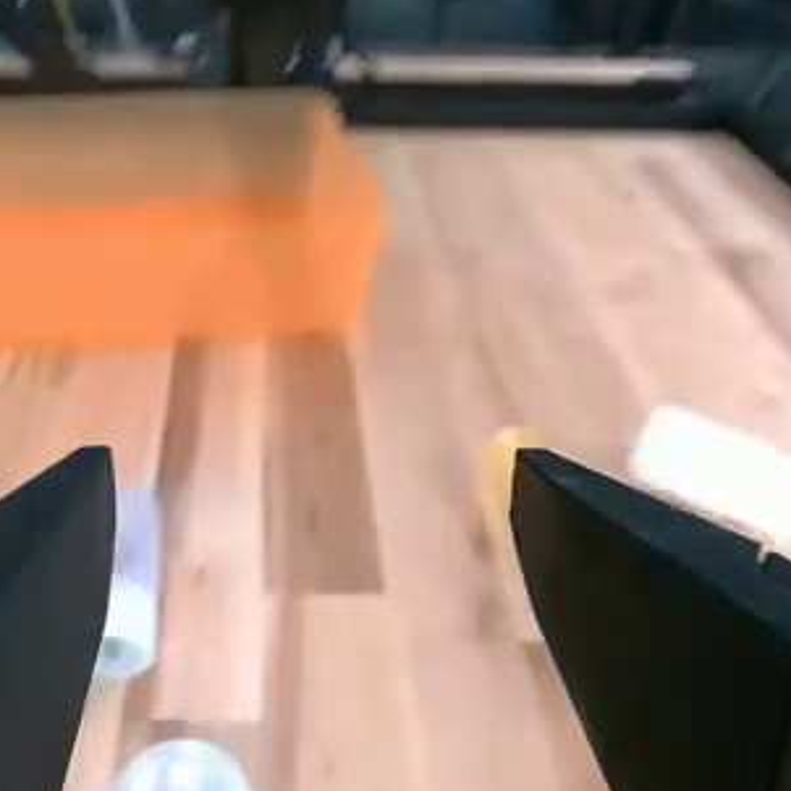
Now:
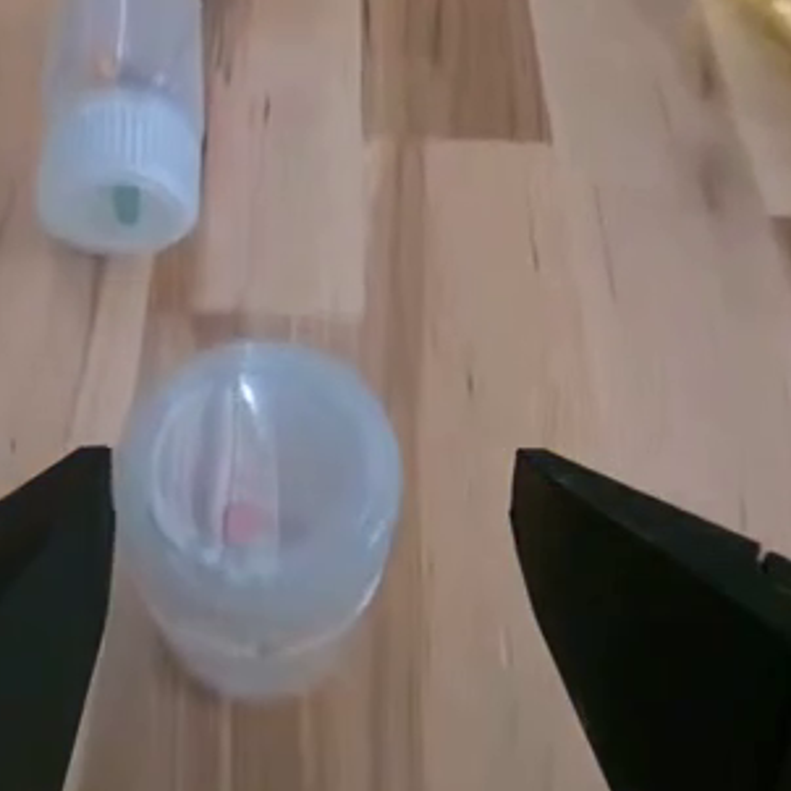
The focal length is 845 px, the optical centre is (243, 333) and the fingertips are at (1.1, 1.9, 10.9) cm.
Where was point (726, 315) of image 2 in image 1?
[493, 713]
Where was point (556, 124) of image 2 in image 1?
[387, 581]
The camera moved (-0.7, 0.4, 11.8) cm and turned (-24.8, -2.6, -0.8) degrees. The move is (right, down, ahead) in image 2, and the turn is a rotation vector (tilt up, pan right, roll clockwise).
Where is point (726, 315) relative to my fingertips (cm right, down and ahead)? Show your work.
Match in image 1: (493, 713)
Lens distortion: small
Without the rotation = (493, 713) rotated by (24.8, 2.6, 0.8) degrees = (509, 330)
Shift in x = 509 - 726 = -217 px
Pixels from centre = 509 - 243 = 266 px
Depth = (focal length * move right - pixels from centre * move ahead) / shift = (845 * (-0.7) - 266 * 11.8) / (-217) = (-591.5 - 3138.8) / (-217) = -3730.3 / (-217) = 17.2 cm
Right of the camera = (x - centre x) * depth / focal length = (726 - 243) * 17.2 / 845 = 9.8 cm
Down from the camera = (y - centre y) * depth / focal length = (315 - 333) * 17.2 / 845 = -0.4 cm
From the fingertips = (right, down, depth) - fingertips = (9.8, -0.4, 17.2) - (1.1, 1.9, 10.9) = (8.7, -2.3, 6.3) cm
Is that point where the fingertips would close? no
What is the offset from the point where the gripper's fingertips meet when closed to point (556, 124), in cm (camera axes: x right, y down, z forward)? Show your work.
Match in image 1: (387, 581)
Lens distortion: small
Without the rotation = (387, 581) rotated by (24.8, 2.6, 0.8) degrees = (421, 210)
Shift in x = 421 - 556 = -135 px
Pixels from centre = 421 - 243 = 178 px
Depth = (focal length * move right - pixels from centre * move ahead) / shift = (845 * (-0.7) - 178 * 11.8) / (-135) = (-591.5 - 2100.4) / (-135) = -2691.9 / (-135) = 19.9 cm
Right of the camera = (x - centre x) * depth / focal length = (556 - 243) * 19.9 / 845 = 7.4 cm
Down from the camera = (y - centre y) * depth / focal length = (124 - 333) * 19.9 / 845 = -4.9 cm
From the fingertips = (right, down, depth) - fingertips = (7.4, -4.9, 19.9) - (1.1, 1.9, 10.9) = (6.3, -6.8, 9.0) cm
Is that point where the fingertips would close? no
